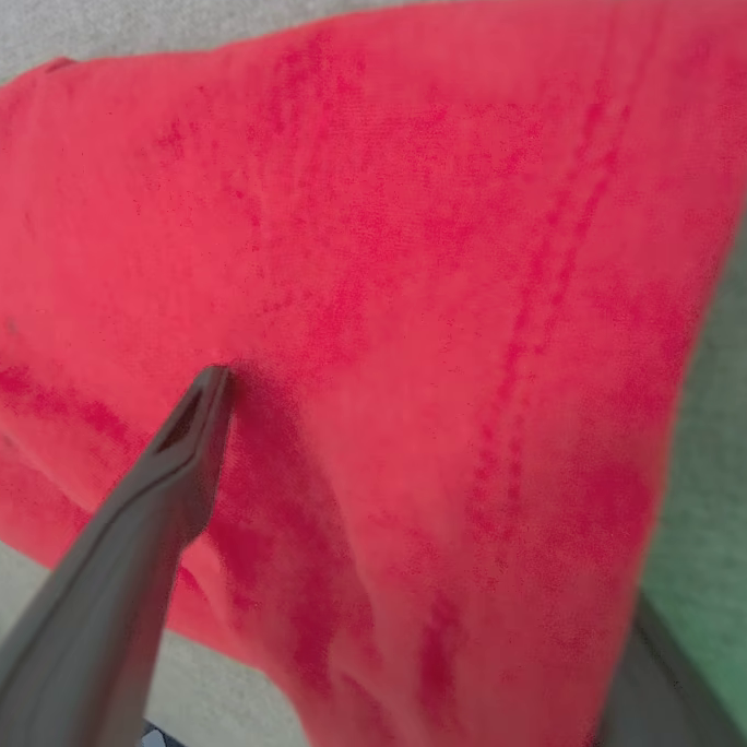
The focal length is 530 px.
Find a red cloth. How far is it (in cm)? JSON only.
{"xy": [389, 205], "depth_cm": 8.5}
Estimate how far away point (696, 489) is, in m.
0.071
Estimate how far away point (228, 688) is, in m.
0.137
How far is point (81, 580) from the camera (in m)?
0.065
